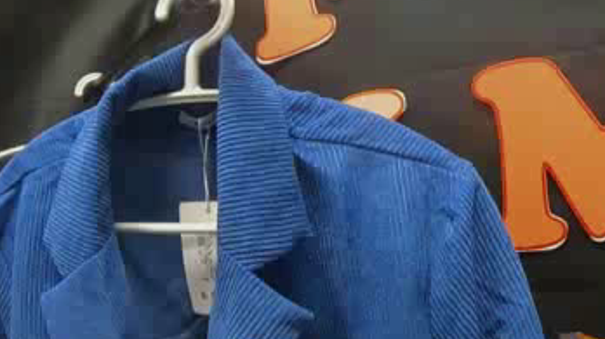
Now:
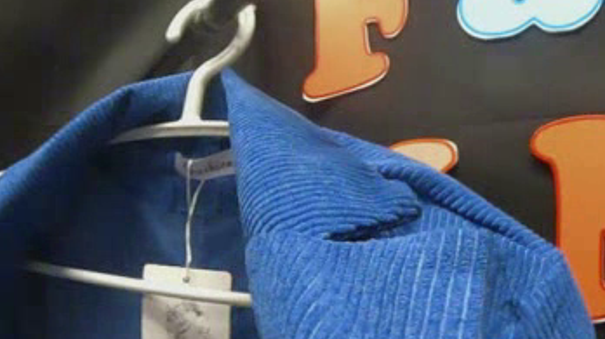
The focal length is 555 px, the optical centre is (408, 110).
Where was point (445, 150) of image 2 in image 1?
[395, 98]
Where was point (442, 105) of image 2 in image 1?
[387, 57]
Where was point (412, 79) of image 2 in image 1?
[358, 35]
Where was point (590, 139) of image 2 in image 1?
[525, 80]
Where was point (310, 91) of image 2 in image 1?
[263, 53]
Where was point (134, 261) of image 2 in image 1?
[168, 206]
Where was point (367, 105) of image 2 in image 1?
[318, 62]
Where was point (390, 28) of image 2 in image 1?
out of view
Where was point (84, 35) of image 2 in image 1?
[44, 20]
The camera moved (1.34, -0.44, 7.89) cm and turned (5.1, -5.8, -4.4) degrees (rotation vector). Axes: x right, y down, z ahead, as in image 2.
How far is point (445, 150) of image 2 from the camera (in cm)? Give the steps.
In image 1: (395, 98)
Lens distortion: small
With the camera's turn undone = (395, 98) rotated by (-5.1, 5.8, 4.4) degrees = (450, 149)
Disparity in x = 450 - 445 = 5 px, too small to triangulate
Depth: about 91.0 cm
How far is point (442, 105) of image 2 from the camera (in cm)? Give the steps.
In image 1: (387, 57)
Lens distortion: too large to triangulate
Depth: about 93.3 cm
